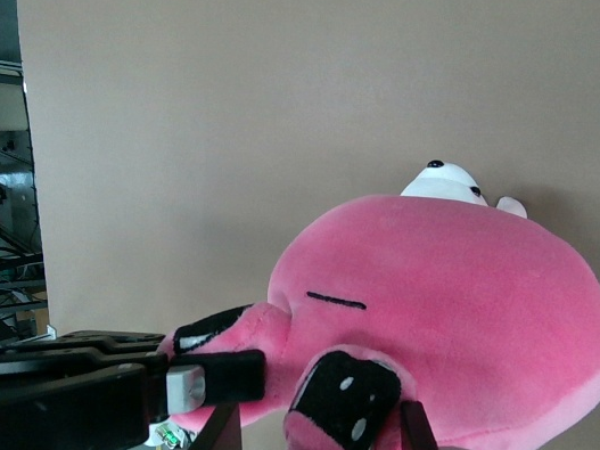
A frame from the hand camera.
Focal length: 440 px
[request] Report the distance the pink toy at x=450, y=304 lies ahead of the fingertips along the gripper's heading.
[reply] roughly 3.9 centimetres
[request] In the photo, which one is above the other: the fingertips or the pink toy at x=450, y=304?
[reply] the pink toy at x=450, y=304
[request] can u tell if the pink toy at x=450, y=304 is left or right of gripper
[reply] right
